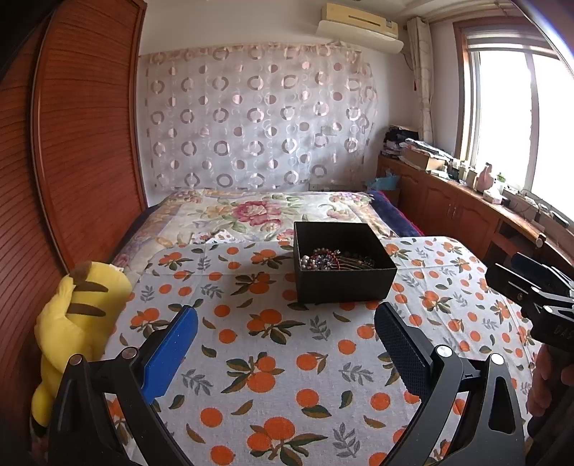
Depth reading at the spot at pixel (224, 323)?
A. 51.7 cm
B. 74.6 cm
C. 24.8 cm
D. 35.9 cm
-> C
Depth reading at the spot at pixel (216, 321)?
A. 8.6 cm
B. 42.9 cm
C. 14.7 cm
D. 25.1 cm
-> D
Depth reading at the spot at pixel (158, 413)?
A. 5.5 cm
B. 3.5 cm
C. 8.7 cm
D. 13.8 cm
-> D
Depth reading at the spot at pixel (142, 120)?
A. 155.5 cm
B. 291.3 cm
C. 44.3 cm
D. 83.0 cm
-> A
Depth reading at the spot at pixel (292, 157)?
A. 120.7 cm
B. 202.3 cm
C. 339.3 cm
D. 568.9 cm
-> B
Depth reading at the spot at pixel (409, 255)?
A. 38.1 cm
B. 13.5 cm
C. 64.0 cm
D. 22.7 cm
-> A
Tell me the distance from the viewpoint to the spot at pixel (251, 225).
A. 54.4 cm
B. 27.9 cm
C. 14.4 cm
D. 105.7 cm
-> D
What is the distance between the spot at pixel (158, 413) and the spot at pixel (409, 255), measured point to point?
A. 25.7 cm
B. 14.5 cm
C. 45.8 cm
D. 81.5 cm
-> C
